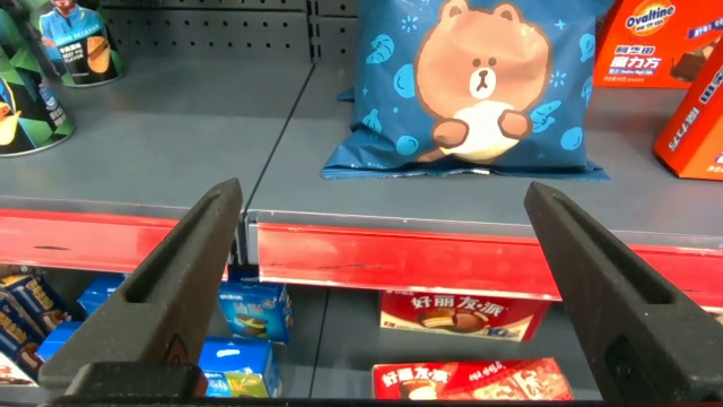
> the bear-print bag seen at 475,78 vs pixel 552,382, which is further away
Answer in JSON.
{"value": "pixel 552,382"}
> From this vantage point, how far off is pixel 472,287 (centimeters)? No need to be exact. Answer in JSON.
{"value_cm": 25}
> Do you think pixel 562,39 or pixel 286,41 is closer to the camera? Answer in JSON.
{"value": "pixel 562,39"}
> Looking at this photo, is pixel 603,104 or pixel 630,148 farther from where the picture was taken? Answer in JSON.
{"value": "pixel 603,104"}
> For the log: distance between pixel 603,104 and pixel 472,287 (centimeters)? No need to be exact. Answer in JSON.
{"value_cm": 28}
